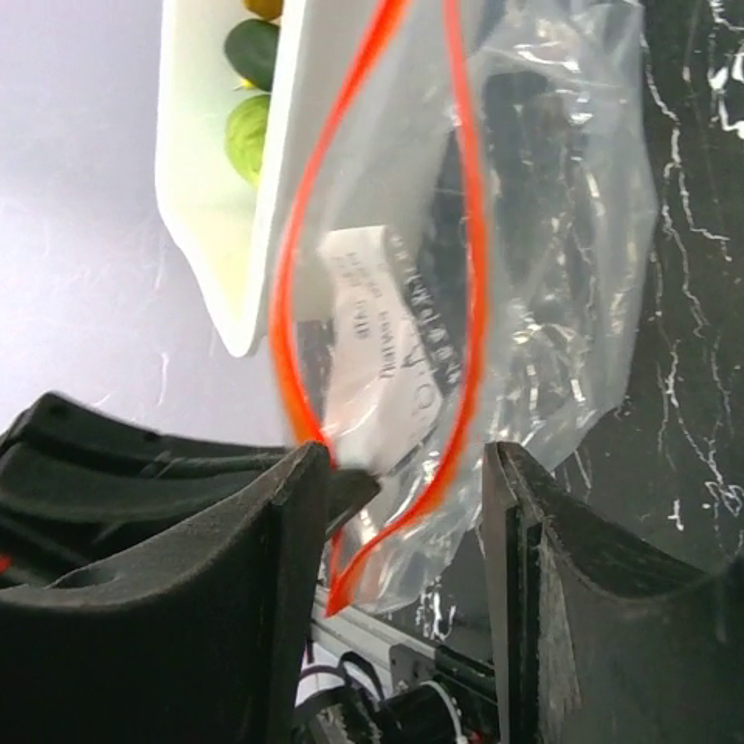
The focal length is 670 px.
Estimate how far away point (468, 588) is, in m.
0.523
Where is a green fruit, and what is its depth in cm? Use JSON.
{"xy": [245, 124], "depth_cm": 58.9}
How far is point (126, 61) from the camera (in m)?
0.730
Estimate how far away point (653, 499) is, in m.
0.365
